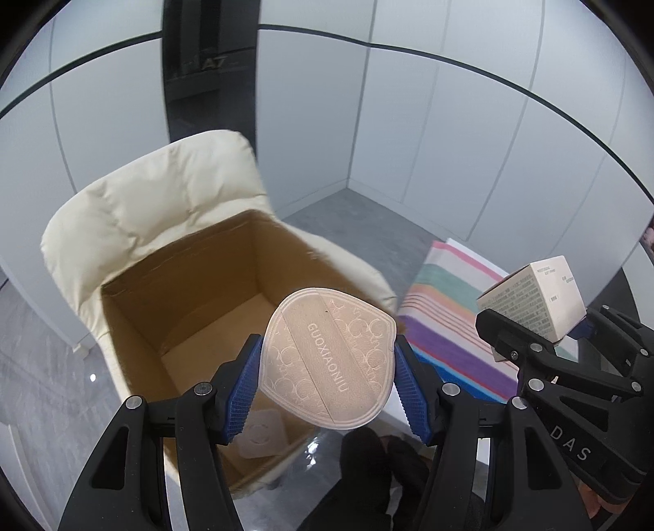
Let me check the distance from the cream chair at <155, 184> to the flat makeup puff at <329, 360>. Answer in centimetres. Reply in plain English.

I'd say 50.2cm.

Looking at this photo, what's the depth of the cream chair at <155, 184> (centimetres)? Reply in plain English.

About 39.7cm from the camera.

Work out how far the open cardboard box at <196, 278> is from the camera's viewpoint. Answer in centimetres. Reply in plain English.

Approximately 38.6cm.

